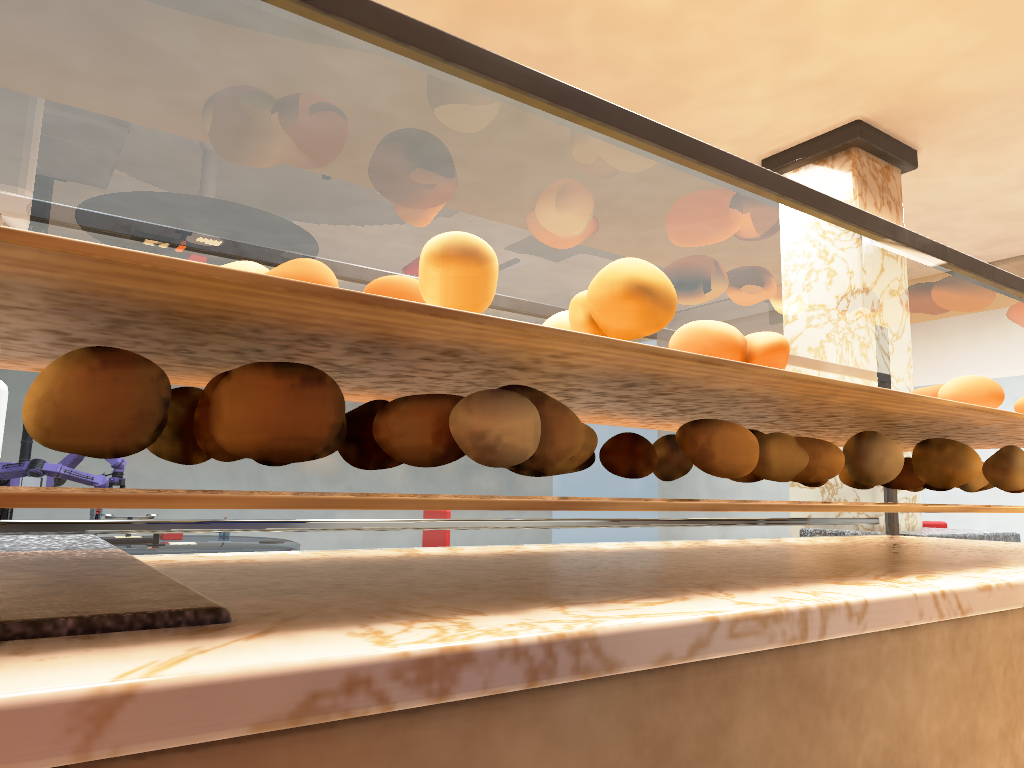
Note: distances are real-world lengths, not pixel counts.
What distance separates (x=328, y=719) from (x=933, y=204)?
19.646ft

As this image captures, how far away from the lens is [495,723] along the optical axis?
941mm

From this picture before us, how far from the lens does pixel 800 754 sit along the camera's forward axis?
1282 millimetres

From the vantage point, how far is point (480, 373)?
1576mm

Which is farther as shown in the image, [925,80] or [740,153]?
[740,153]

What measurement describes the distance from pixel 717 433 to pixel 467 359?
598mm

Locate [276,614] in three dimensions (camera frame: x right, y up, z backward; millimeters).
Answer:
(-332, -325, -1032)

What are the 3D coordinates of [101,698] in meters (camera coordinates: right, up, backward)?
(-0.369, -0.283, -0.657)

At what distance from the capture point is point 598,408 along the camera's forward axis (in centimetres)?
216.8

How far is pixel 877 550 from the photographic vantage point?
103.49 inches

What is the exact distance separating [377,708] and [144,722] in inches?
9.25

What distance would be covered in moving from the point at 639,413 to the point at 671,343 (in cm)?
31.3

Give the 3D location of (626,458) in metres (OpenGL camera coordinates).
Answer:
(0.286, -0.186, -1.825)

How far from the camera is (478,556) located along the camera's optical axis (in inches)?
80.08

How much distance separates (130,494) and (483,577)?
0.851 metres

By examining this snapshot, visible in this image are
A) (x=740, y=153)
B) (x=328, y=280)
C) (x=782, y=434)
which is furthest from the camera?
(x=740, y=153)

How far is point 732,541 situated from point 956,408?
1188 mm

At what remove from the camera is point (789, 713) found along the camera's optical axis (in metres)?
1.277

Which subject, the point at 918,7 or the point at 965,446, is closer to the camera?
the point at 965,446

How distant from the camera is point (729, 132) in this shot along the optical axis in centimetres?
444.0

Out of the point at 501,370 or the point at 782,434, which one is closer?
the point at 501,370

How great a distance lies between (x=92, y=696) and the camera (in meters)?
0.654

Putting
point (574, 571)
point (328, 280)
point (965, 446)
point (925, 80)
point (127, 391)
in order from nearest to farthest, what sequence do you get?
1. point (127, 391)
2. point (328, 280)
3. point (574, 571)
4. point (965, 446)
5. point (925, 80)
